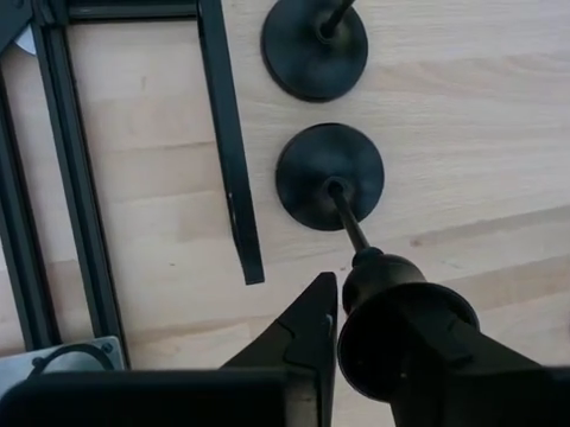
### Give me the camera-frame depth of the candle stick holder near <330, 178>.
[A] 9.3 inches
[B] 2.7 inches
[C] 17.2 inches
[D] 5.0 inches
[A] 9.3 inches

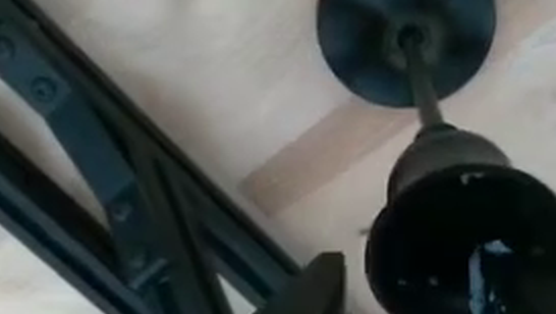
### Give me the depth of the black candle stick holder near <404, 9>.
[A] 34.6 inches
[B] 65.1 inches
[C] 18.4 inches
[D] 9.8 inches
[D] 9.8 inches

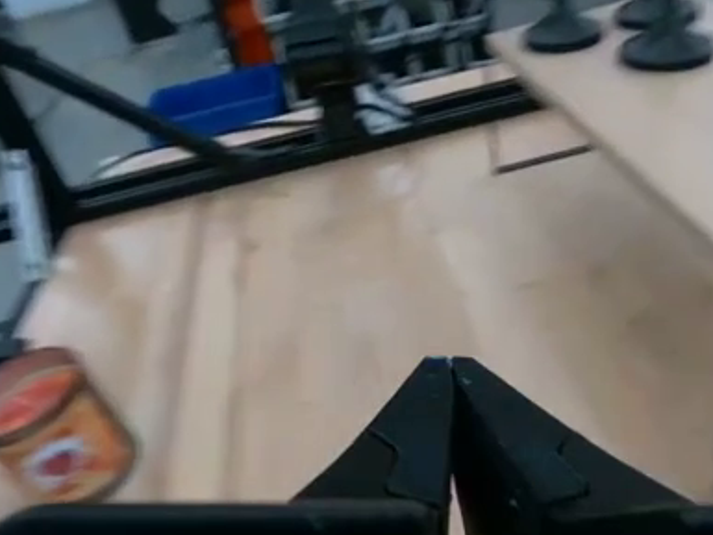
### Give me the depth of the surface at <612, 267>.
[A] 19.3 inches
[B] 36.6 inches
[A] 19.3 inches

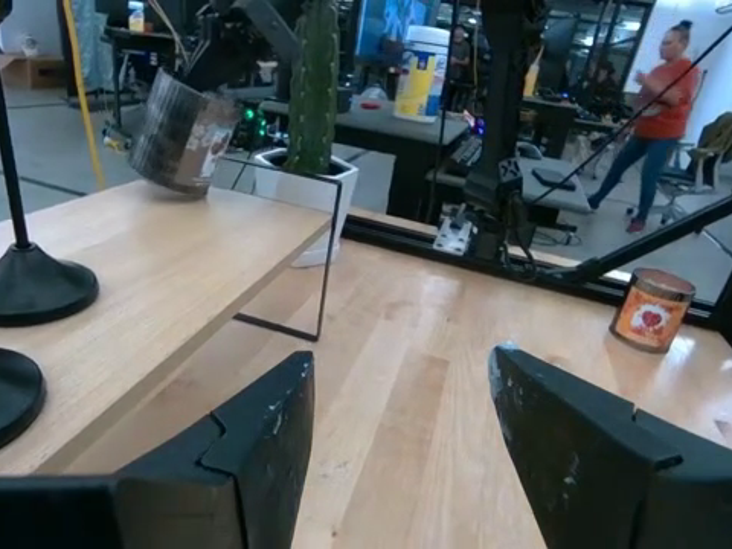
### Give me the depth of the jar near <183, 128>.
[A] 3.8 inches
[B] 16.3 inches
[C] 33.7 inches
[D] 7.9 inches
[B] 16.3 inches

